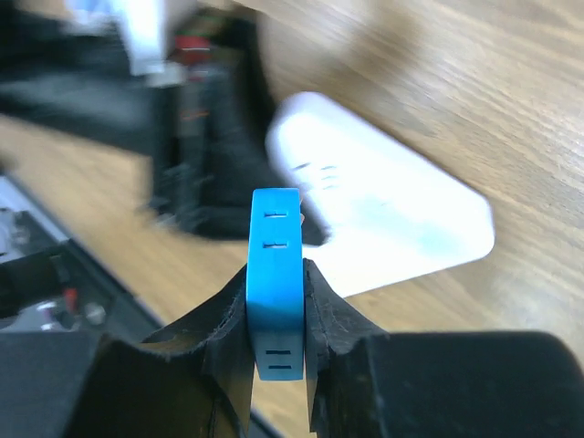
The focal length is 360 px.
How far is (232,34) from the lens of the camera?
0.560 feet

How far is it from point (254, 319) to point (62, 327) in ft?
1.77

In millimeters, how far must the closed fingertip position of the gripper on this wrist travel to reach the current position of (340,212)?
61

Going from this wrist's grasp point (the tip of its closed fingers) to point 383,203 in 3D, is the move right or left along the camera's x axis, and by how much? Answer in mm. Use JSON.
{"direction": "right", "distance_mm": 52}

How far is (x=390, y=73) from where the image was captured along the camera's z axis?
23.3 cm

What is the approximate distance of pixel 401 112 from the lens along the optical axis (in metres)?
0.24

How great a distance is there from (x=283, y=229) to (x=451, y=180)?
4.84 inches

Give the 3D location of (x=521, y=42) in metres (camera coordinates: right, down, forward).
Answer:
(0.126, -0.099, 0.197)

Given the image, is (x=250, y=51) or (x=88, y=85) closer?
(x=88, y=85)

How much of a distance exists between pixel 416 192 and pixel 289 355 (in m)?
0.11

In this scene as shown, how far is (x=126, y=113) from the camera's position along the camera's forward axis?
16.2 cm

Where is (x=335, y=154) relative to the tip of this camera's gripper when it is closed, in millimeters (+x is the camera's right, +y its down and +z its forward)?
(25, -52, 27)

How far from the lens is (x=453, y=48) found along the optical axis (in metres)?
0.21

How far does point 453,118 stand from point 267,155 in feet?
0.41

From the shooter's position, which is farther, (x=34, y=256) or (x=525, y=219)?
(x=34, y=256)

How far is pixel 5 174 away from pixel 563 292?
0.65 metres

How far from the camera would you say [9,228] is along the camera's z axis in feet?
1.71

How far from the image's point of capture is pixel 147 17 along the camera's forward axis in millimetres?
126

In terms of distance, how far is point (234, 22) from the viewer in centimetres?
17.2

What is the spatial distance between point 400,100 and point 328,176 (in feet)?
0.30

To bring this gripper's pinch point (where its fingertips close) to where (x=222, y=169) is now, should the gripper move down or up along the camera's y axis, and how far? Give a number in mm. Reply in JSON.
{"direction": "up", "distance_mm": 45}

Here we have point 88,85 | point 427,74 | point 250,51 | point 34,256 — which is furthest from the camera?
point 34,256

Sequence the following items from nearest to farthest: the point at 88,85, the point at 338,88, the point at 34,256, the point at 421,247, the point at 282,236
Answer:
the point at 282,236
the point at 88,85
the point at 421,247
the point at 338,88
the point at 34,256

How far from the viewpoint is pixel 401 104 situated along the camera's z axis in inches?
9.23

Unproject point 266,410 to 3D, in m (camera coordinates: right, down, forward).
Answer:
(-0.027, 0.191, 0.363)

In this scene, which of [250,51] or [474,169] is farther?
[474,169]

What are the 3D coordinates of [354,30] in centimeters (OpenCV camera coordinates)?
(4.0, -12.7, 23.7)
